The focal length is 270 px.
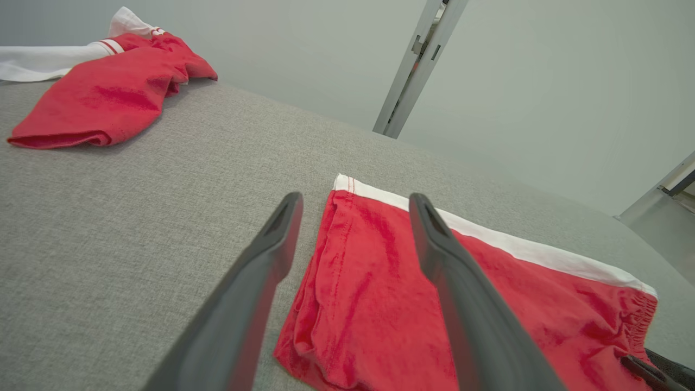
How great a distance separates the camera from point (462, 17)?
581 millimetres

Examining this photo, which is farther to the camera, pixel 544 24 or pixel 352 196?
pixel 544 24

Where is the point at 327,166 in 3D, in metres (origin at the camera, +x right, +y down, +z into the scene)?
(-0.022, -0.023, 0.294)

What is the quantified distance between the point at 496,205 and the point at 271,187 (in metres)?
0.296

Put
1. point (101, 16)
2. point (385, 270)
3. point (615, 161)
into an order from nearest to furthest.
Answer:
1. point (385, 270)
2. point (101, 16)
3. point (615, 161)

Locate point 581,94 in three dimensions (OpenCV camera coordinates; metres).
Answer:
(0.627, -0.247, 0.686)

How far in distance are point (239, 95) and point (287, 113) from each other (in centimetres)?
7.3

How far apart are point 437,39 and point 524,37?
8.10 inches

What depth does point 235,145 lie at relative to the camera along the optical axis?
27.1cm

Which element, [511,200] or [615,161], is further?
[615,161]

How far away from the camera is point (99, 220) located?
0.549 ft

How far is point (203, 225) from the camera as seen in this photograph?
0.189 m

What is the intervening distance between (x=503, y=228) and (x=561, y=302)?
0.376ft

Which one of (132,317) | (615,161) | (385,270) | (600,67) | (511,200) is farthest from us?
(615,161)

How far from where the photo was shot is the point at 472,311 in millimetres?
62

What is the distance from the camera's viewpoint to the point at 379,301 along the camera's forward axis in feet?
0.588

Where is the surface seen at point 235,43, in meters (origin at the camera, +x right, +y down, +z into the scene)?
(-0.261, -0.334, 0.605)

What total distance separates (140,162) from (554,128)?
0.943 metres

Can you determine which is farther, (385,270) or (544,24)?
(544,24)

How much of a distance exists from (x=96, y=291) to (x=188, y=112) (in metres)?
0.211

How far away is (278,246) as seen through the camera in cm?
7.9

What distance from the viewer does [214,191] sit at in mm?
215

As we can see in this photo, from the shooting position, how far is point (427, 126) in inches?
29.12
